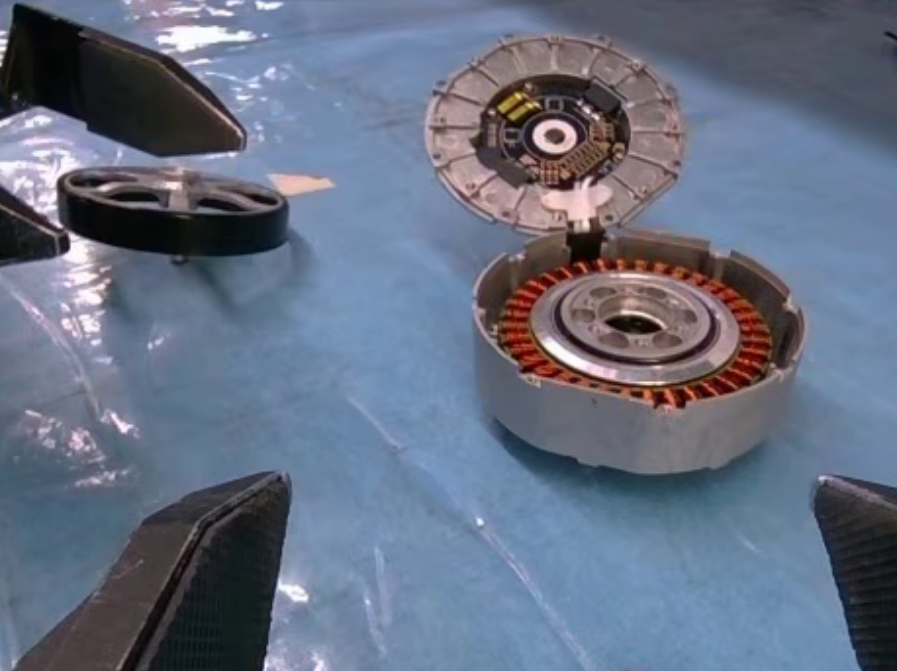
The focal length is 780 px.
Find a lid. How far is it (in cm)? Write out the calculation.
Position in the image: (557, 132)
Opposite edges: (428, 140), (682, 128)
Span in the image = √((682 − 428)² + (140 − 128)²) = 254 px
Actual span ≈ 8.5 cm
Depth = focal length × actual span / span in the image = 780 × 8.5 / 254 = 26.1 cm
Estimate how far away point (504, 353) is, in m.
0.21
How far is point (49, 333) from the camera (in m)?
0.26
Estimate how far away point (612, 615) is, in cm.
17.6
